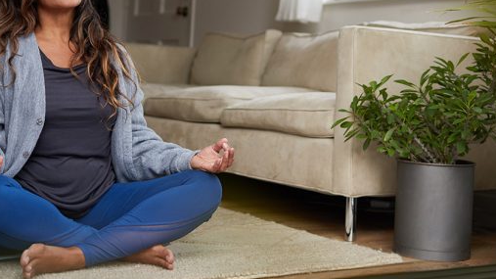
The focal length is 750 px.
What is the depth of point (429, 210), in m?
2.178
